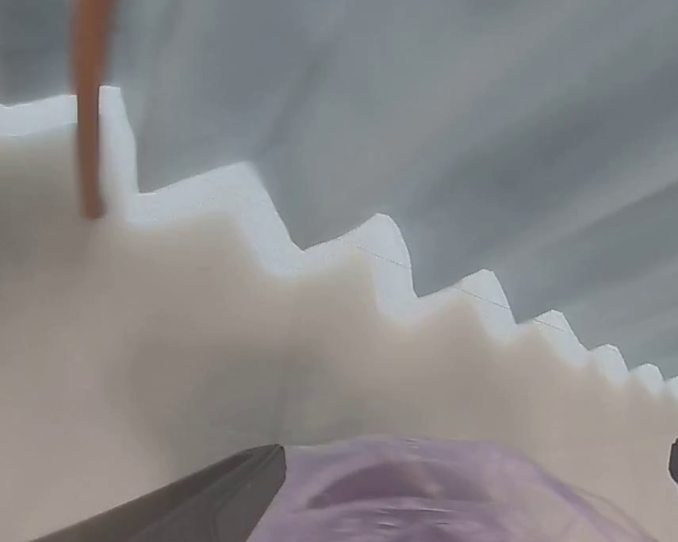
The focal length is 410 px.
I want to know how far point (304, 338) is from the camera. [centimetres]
51.7 centimetres.
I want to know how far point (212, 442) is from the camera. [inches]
It's about 16.8 inches away.
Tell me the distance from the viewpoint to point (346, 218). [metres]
Roughly 0.469 metres from the viewpoint.
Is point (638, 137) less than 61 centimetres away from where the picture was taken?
yep
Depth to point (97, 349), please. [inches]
That's 16.2 inches.
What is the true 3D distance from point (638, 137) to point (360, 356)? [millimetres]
I'd say 426 millimetres.
